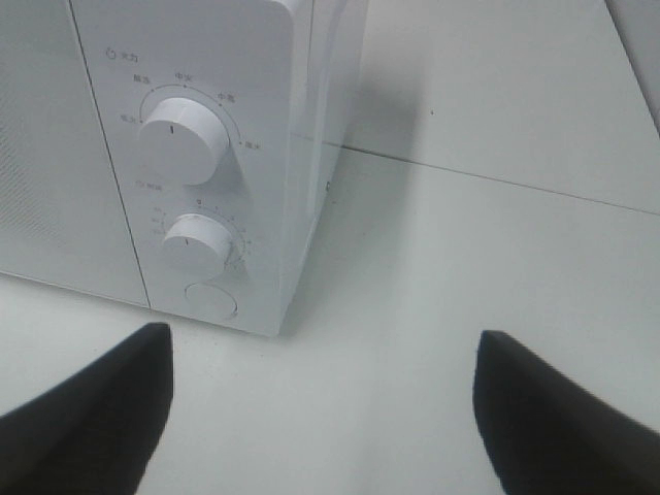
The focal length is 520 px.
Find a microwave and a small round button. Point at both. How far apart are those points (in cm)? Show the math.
Microwave: pixel (172, 129), depth ~ 21.9 cm
Small round button: pixel (211, 303), depth ~ 33.3 cm
Offset in the image plane ~ 9.1 cm
Depth offset = 33.3 - 21.9 = 11.4 cm
Straight-line distance = sqrt(offset in the image plane**2 + depth offset**2) = sqrt(9.1**2 + 11.4**2) = 14.6 cm
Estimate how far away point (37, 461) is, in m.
0.06
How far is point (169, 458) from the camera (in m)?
0.31
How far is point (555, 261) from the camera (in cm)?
43.0
